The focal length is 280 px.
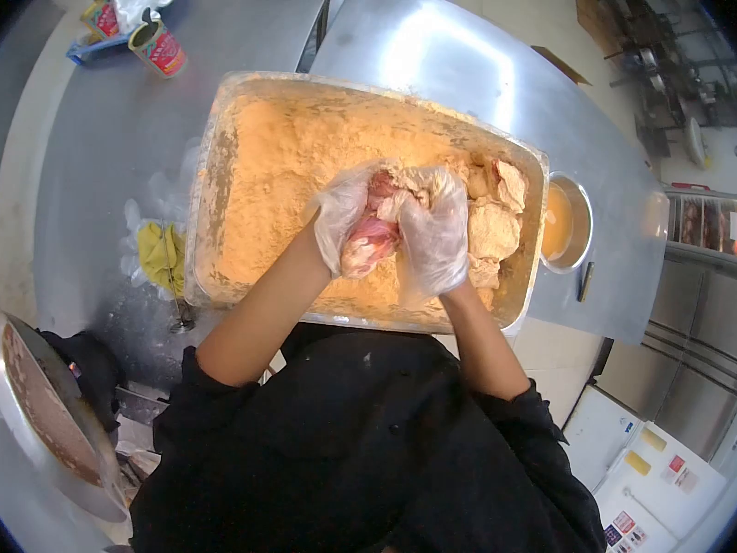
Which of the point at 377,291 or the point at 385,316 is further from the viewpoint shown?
the point at 377,291

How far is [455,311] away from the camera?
0.968 ft

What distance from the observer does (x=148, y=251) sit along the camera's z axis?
0.41 metres

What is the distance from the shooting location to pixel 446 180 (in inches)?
9.27

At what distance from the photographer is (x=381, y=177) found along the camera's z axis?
0.830ft

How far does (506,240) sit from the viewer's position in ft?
1.39

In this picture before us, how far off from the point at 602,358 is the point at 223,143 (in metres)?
3.22

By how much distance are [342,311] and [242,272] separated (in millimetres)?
190

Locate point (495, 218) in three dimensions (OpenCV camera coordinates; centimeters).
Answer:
(20.3, -9.3, 41.7)

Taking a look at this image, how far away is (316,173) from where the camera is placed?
43.6 cm

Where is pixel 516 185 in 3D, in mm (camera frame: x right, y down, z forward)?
(240, -148, 399)

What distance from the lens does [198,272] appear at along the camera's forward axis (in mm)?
323

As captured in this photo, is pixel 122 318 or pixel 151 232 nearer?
pixel 151 232

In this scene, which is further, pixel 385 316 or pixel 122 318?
pixel 122 318

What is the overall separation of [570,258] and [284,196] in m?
0.60

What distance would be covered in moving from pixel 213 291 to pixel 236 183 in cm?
18.4

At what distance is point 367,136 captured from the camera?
16.69 inches

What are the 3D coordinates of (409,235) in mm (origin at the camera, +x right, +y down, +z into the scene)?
(36, -37, 247)

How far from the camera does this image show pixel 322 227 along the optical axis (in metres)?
0.24

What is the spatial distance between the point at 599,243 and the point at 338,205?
2.574ft

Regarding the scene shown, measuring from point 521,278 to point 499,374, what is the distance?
21.4 cm
